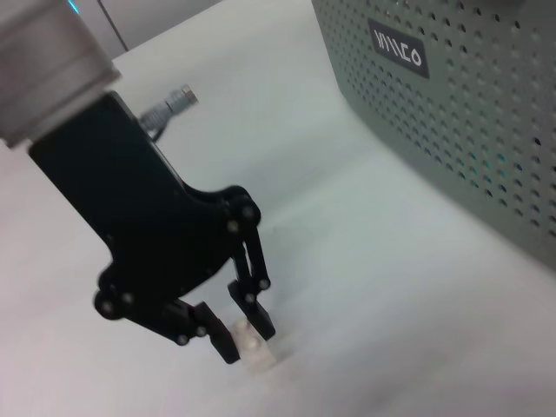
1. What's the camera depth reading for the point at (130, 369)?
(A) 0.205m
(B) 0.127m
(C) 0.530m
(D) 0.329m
(D) 0.329m
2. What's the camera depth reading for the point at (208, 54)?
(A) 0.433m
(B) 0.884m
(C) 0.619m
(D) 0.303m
(C) 0.619m
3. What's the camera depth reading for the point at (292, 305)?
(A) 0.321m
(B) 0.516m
(A) 0.321m
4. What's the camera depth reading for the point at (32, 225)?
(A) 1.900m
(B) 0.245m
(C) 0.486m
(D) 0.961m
(C) 0.486m
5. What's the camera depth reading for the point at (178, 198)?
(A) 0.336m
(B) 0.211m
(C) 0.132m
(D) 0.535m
(B) 0.211m
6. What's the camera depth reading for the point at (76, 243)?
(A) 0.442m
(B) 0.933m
(A) 0.442m
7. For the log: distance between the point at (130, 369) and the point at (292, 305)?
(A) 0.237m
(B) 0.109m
(B) 0.109m
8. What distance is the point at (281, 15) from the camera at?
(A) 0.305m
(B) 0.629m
(B) 0.629m
